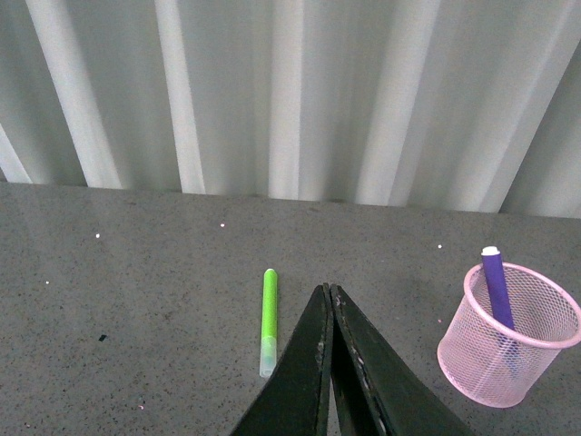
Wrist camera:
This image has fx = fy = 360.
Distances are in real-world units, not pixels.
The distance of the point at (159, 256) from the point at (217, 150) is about 19.3 cm.
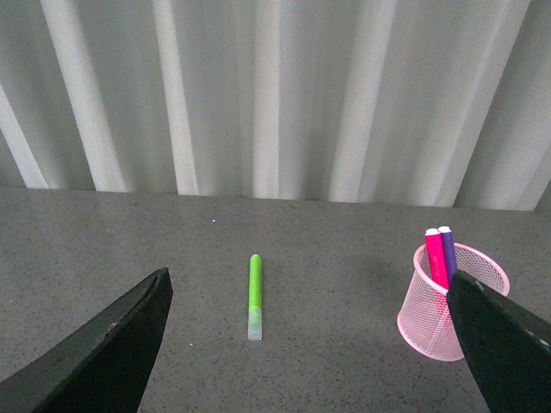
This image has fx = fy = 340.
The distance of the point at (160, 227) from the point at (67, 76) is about 27.9 cm.
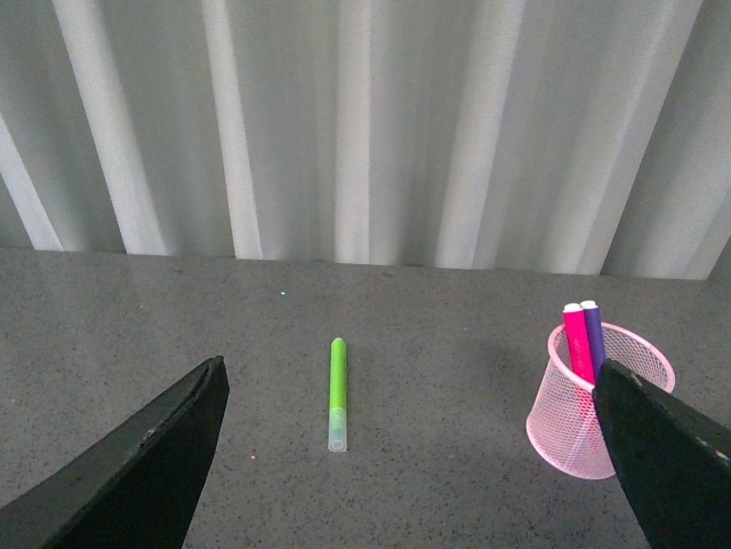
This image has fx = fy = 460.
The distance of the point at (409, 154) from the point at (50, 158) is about 47.3 cm.
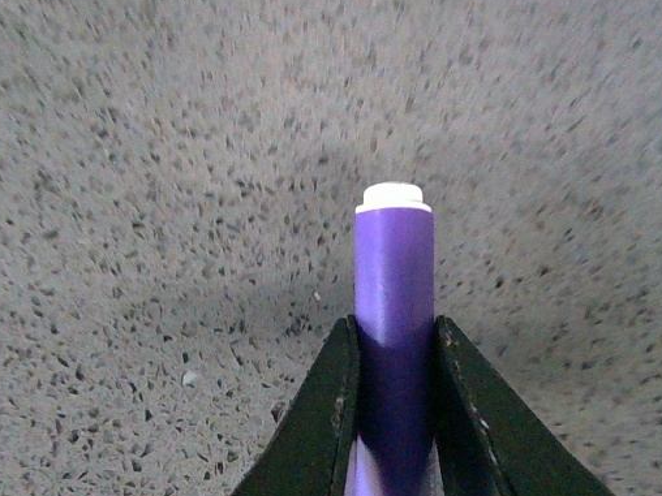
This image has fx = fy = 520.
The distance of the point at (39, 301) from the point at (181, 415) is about 4.7 cm.
